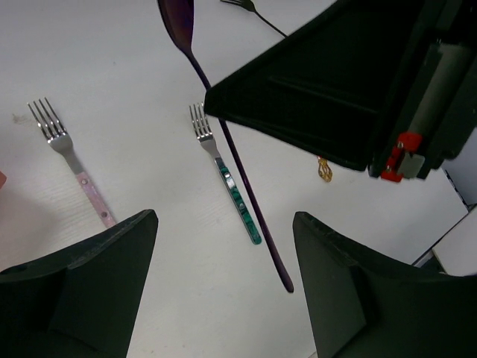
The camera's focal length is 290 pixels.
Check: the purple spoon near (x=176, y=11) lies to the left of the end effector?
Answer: Yes.
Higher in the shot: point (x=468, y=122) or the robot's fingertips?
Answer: Point (x=468, y=122).
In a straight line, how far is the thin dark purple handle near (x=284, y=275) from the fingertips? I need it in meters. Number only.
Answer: 0.280
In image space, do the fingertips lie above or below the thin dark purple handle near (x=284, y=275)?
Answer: Above.
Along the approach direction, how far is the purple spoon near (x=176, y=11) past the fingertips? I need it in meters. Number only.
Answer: 0.056
